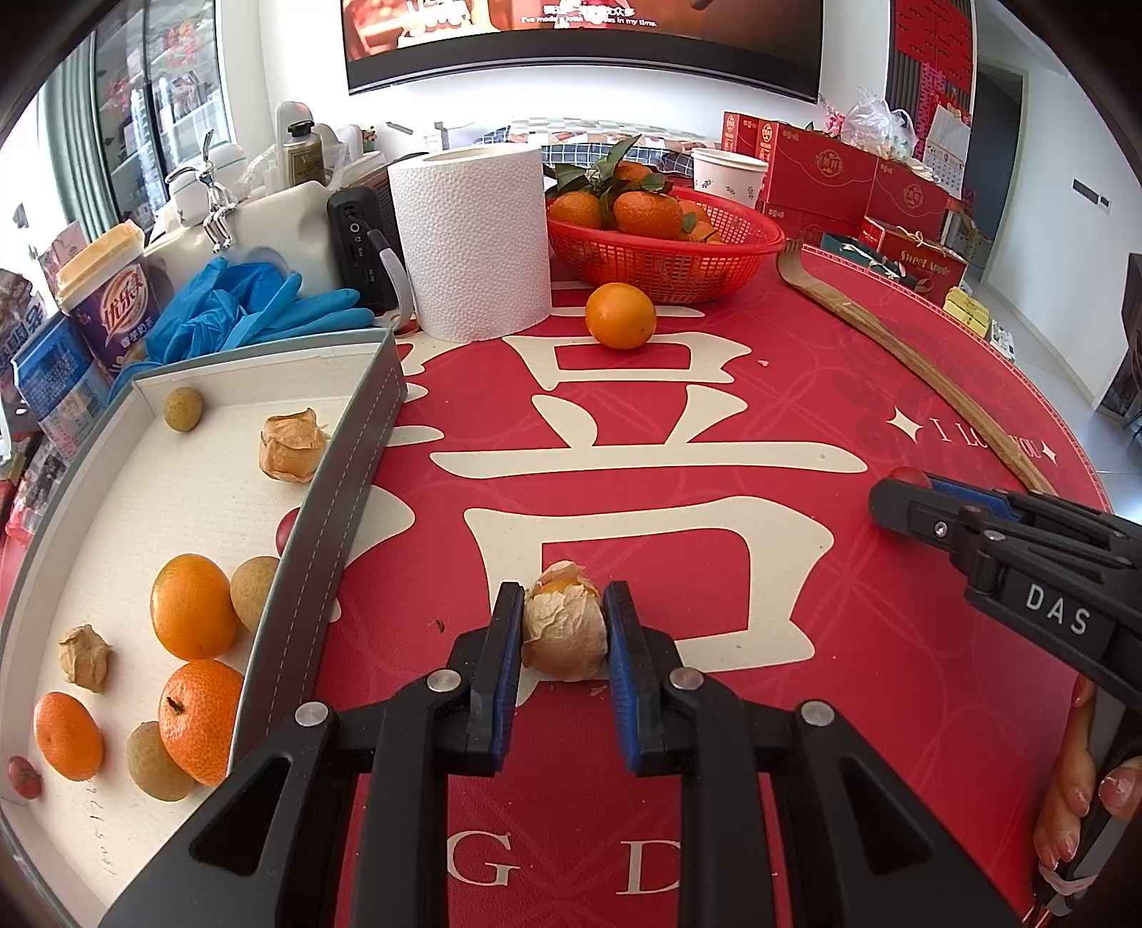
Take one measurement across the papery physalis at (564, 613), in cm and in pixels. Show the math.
True span ~ 3.2 cm
Edge pixels: (564, 560), (564, 681)
Span in the image = 681 - 560 = 121 px
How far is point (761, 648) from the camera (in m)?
0.118
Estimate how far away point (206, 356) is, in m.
0.173
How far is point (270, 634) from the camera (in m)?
0.091
